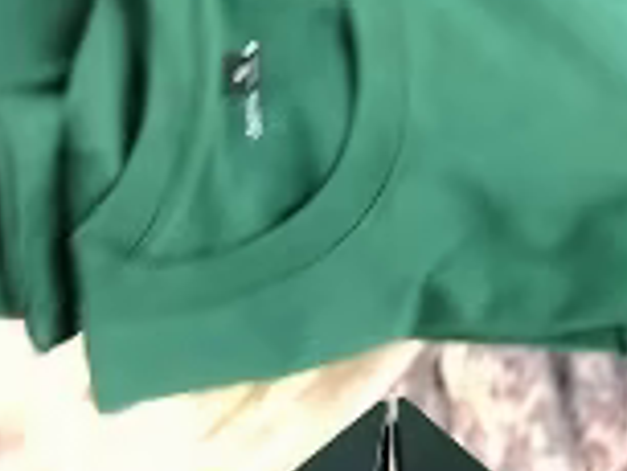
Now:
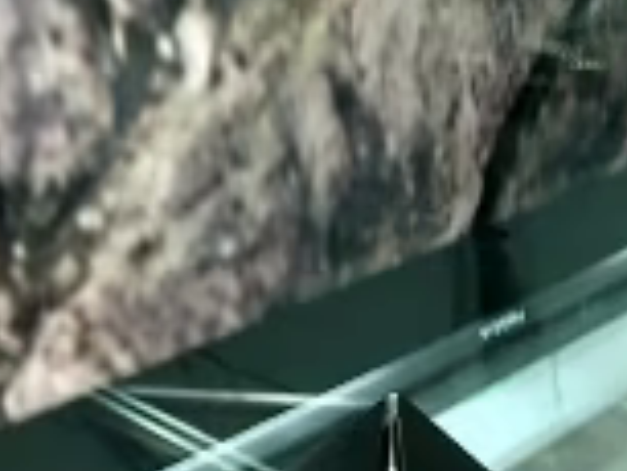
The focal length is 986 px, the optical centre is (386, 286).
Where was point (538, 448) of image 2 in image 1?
out of view
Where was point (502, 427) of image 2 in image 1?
out of view
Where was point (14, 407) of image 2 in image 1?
out of view
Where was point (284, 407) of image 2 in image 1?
out of view
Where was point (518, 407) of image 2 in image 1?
out of view
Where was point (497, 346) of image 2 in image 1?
out of view
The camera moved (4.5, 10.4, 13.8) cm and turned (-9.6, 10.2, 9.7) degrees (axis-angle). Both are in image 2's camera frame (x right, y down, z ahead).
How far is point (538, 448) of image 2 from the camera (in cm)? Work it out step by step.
Match in image 1: out of view, so can't triangulate
Depth ~ 48.4 cm
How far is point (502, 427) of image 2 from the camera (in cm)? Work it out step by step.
Match in image 1: out of view, so can't triangulate
Depth ~ 47.0 cm
